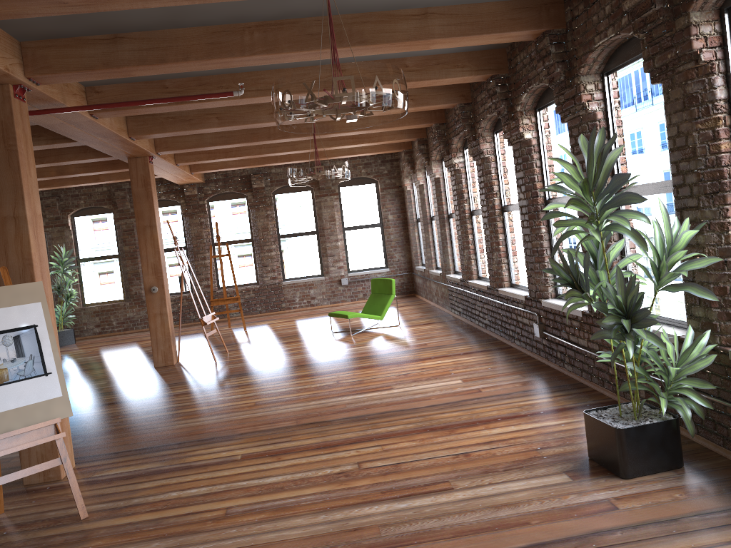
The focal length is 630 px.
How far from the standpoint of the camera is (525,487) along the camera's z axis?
3.80m

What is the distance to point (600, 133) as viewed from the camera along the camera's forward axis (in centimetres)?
375

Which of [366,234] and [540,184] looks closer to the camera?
[540,184]

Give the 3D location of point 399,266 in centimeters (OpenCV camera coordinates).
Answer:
(78, 50, 1450)

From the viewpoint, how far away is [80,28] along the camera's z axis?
185 inches

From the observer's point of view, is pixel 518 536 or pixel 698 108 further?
pixel 698 108

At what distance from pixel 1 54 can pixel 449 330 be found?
22.4ft

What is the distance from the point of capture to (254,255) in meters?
14.3

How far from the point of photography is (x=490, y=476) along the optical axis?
4025 millimetres

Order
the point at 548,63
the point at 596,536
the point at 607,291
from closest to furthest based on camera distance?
the point at 596,536 < the point at 607,291 < the point at 548,63

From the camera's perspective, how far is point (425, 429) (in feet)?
16.6

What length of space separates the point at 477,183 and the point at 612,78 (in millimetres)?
4093

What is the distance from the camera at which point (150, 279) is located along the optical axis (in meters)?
9.23

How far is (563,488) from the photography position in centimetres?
373

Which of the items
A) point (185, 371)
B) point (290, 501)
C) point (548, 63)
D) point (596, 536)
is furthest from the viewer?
point (185, 371)

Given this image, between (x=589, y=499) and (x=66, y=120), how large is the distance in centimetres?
572

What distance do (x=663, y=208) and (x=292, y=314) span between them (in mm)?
10764

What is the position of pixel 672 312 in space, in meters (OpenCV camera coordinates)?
(2.24, 0.50, 4.62)

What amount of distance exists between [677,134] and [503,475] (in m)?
2.43

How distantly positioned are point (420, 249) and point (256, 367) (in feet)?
20.9

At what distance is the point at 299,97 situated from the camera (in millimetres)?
3419

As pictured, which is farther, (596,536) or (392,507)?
(392,507)

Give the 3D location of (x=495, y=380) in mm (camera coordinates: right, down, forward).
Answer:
(1292, 1356, 6306)
